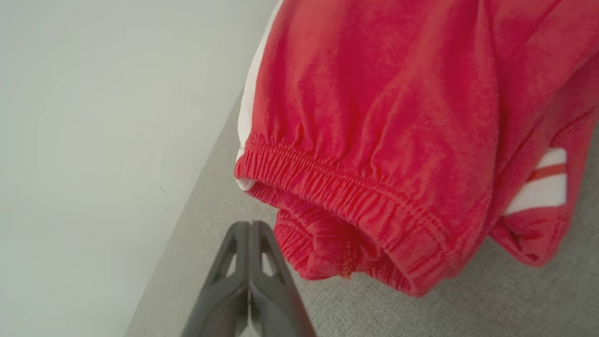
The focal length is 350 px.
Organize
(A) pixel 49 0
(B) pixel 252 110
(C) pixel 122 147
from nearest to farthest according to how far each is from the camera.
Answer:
(B) pixel 252 110, (A) pixel 49 0, (C) pixel 122 147

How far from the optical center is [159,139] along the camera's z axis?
54.8 cm

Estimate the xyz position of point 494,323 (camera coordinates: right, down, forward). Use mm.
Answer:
(98, 78, 177)

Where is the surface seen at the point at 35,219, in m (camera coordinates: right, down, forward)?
(-0.438, 0.084, 0.520)

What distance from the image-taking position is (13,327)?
57.9 centimetres

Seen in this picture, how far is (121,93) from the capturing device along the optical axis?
50.0cm

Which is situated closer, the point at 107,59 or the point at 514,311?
the point at 514,311

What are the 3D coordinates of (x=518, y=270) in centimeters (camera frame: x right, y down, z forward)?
(11.0, 5.2, 18.0)

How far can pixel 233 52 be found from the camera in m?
0.538

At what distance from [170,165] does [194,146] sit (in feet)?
0.169

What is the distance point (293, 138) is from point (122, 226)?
1.784 feet

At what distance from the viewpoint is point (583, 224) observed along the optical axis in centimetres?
16.8

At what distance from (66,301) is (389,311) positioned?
2.179 ft

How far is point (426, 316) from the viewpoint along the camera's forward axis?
0.633ft

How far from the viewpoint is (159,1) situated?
0.473 m

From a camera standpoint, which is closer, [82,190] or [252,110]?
[252,110]

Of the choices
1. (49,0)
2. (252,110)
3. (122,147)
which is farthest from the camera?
(122,147)

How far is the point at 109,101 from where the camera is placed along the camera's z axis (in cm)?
49.7

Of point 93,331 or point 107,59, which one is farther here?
point 93,331

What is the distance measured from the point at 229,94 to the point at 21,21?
0.298 meters

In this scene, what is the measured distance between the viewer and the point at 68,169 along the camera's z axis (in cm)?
51.1

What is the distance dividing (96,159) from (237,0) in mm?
328

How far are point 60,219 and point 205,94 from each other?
32.6cm
